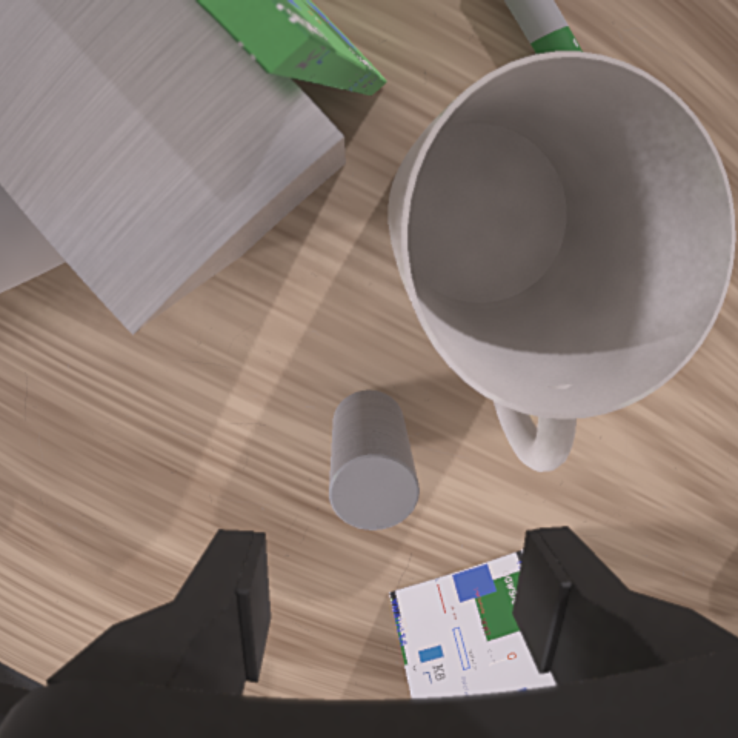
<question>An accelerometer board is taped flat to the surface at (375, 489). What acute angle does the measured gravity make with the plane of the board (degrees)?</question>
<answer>roughly 90 deg</answer>
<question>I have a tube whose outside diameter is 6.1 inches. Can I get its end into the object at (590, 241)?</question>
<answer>no</answer>
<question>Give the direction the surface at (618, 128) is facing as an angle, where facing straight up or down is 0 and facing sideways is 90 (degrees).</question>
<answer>roughly 88 deg</answer>
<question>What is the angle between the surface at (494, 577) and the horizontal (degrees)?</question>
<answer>roughly 64 deg</answer>
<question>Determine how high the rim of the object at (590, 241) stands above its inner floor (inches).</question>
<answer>roughly 3.6 inches</answer>
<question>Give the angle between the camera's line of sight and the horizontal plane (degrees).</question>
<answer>roughly 71 deg</answer>
